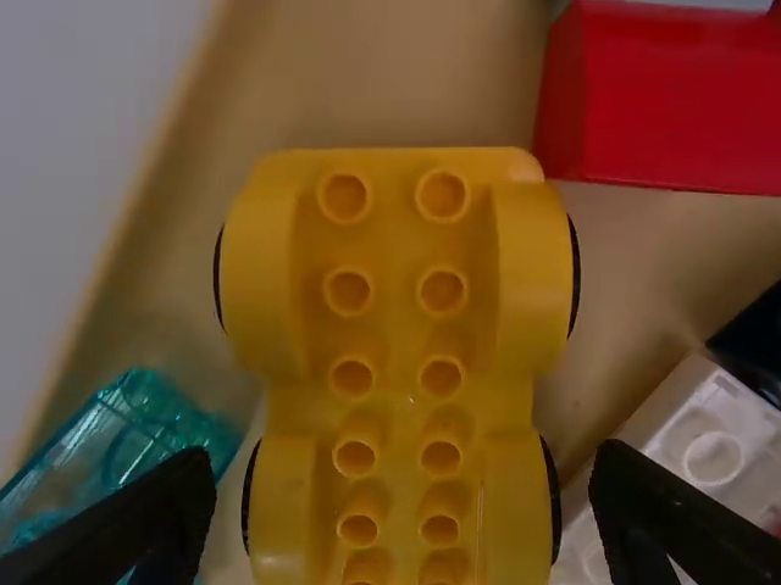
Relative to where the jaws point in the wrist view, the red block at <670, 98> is 6.8 centimeters up.
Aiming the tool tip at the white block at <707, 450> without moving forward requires 6.4 centimeters right and 0.0 centimeters up.
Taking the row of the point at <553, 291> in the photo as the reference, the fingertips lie below it.
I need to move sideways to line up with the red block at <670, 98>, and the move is 4.1 centimeters right.
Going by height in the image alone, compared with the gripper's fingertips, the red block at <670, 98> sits higher.
